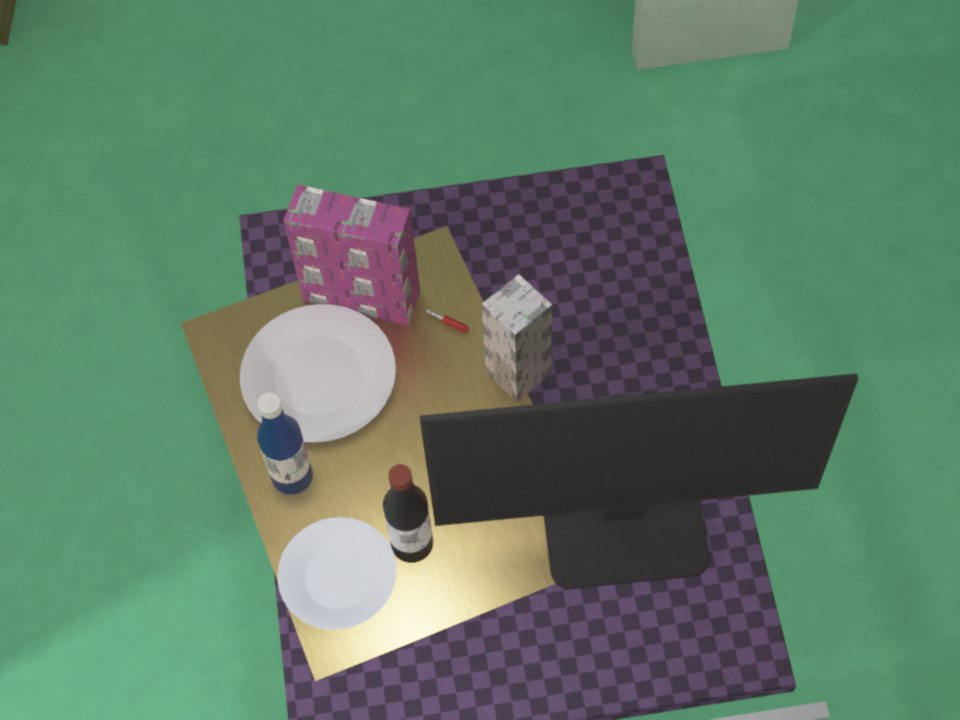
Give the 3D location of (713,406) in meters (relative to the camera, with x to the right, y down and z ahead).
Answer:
(0.281, 0.056, 1.989)

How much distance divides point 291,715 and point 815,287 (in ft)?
4.935

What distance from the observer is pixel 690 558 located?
2273 millimetres

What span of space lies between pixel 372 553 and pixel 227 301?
3.587 feet

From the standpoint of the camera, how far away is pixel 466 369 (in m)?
2.434

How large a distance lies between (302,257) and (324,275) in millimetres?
48

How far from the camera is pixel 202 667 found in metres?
2.902

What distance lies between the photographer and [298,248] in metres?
2.358

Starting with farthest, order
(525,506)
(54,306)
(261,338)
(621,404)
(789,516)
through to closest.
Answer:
(54,306) > (789,516) > (261,338) > (525,506) > (621,404)

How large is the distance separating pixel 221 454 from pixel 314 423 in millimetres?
754

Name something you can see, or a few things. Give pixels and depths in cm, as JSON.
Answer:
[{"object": "bottle", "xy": [407, 517], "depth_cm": 216.2}, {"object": "box", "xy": [353, 253], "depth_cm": 232.7}]

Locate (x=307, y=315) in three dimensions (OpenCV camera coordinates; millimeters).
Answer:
(-258, -67, 2472)

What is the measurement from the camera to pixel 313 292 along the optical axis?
8.080 ft

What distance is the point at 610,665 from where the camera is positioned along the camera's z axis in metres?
2.216

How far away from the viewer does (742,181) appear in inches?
131.92

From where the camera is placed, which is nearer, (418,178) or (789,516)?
(789,516)

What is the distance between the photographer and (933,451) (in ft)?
10.021

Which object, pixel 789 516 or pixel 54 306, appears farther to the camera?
pixel 54 306
